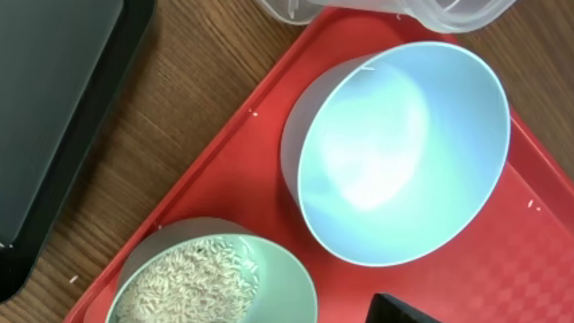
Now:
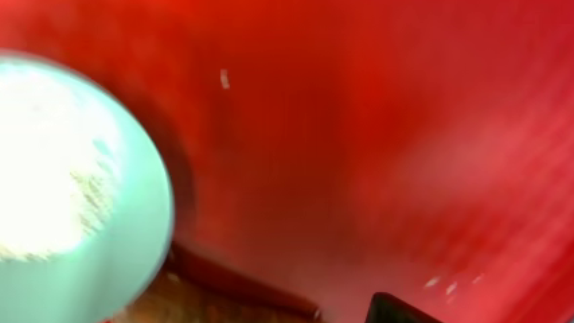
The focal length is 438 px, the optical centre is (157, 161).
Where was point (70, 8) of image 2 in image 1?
[238, 217]
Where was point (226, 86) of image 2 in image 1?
hidden
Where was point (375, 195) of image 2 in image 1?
out of view
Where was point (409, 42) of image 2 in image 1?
[428, 280]
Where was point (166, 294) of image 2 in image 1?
out of view
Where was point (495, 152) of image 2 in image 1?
out of view
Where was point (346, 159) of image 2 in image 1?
out of view
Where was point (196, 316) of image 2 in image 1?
out of view
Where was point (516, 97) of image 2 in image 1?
out of view
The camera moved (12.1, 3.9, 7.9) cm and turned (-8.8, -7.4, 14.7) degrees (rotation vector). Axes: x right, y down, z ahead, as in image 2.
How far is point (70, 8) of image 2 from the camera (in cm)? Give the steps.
Match in image 1: (238, 217)
Lens distortion: small
With the camera's turn undone = (238, 217) rotated by (8.8, 7.4, -14.7) degrees = (301, 120)
Parallax in x = 301 − 70 = 231 px
Pixels from centre = 301 − 157 = 144 px
Depth = (focal length × move right − pixels from centre × move ahead) / parallax = (438 × 12.1 − 144 × 7.9) / 231 = (5299.8 − 1137.6) / 231 = 4162.2 / 231 = 18.0 cm
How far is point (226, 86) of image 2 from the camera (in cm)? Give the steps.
Match in image 1: hidden, so can't triangulate
Depth by eye ≈ 20.3 cm
